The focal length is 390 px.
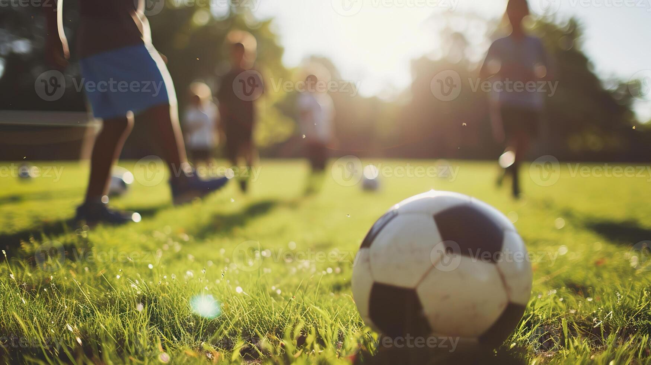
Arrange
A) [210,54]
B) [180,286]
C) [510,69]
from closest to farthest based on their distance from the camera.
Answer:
1. [180,286]
2. [510,69]
3. [210,54]

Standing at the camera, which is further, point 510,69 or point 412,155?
point 412,155

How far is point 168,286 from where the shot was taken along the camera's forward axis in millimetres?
1912

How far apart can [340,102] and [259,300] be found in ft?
138

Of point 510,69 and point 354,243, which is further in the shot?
point 510,69

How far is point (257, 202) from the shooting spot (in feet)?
19.3

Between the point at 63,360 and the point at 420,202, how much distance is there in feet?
5.01

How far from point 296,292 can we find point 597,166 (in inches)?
861

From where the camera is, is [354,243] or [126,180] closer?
[354,243]

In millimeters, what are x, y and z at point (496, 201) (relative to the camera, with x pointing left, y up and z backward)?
(-2549, -286, -5844)

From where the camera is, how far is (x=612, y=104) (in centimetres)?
3478

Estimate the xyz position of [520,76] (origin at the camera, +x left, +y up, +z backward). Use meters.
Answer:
(-2.67, 1.44, -5.35)

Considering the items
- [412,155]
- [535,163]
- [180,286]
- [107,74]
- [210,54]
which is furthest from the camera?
[412,155]

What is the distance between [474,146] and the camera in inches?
1446

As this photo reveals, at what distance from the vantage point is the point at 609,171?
16172 mm

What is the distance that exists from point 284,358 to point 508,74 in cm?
511

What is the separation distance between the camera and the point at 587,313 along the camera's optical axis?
6.30 ft

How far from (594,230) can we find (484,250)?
3.58 metres

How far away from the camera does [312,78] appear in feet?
28.1

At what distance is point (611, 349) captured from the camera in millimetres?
1546

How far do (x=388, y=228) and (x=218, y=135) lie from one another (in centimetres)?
950

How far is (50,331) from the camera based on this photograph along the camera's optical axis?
1.60 meters

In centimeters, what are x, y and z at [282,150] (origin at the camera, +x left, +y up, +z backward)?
(457, 343, -4178)
